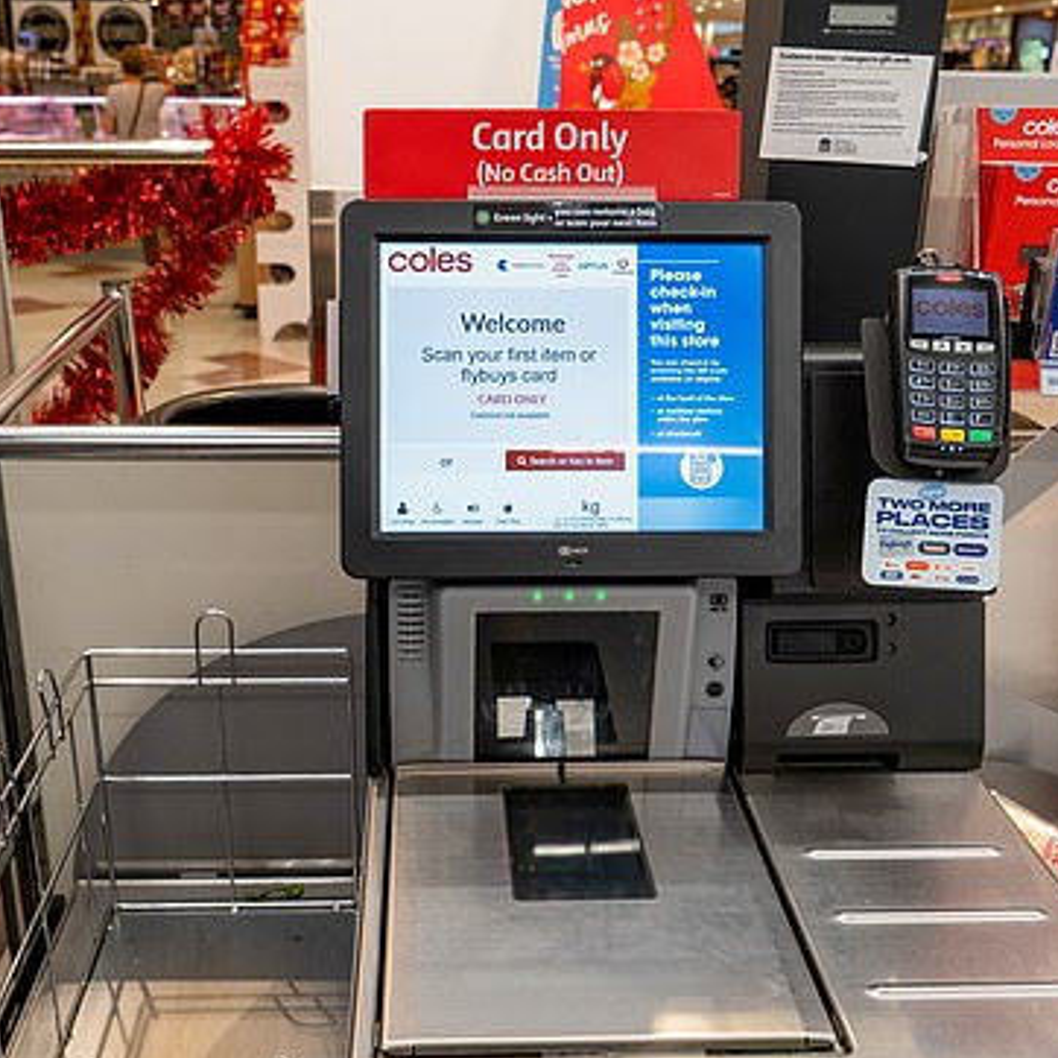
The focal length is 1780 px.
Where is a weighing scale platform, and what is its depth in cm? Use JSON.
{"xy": [585, 942], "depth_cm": 137.3}
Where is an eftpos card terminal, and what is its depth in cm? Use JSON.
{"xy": [948, 366], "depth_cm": 150.1}
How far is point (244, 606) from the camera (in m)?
2.155
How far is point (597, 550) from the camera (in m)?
1.510
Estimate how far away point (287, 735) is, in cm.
215.2
